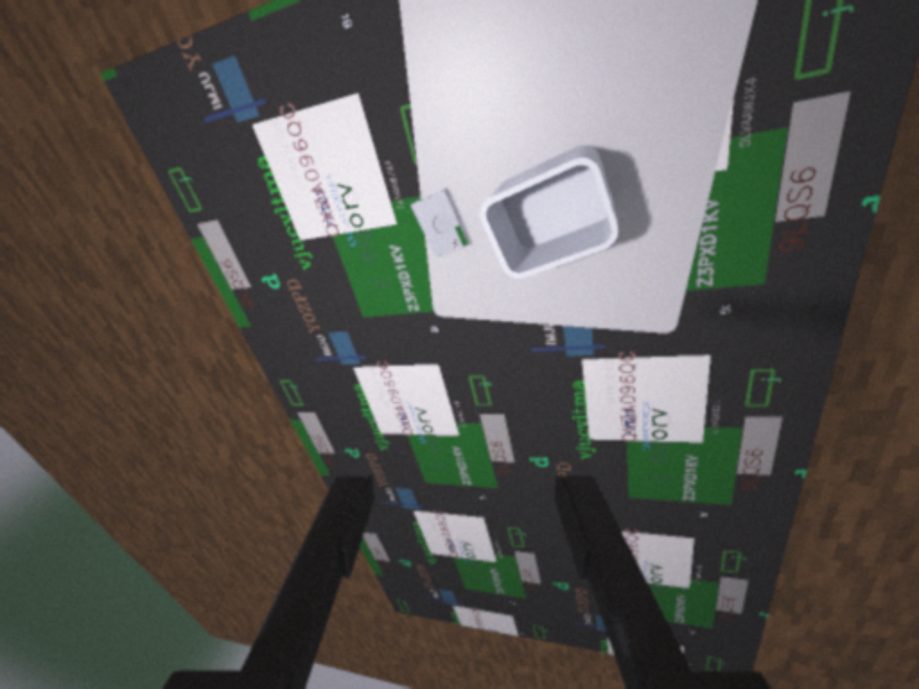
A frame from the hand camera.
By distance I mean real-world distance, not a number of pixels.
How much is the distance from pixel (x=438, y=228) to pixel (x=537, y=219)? approximately 0.13 m
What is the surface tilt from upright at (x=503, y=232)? approximately 1°
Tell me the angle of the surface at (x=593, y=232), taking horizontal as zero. approximately 89°
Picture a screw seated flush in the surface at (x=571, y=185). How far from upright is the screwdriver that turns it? approximately 0°
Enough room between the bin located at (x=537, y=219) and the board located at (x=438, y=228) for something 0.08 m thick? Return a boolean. false
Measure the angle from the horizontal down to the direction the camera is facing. approximately 54°
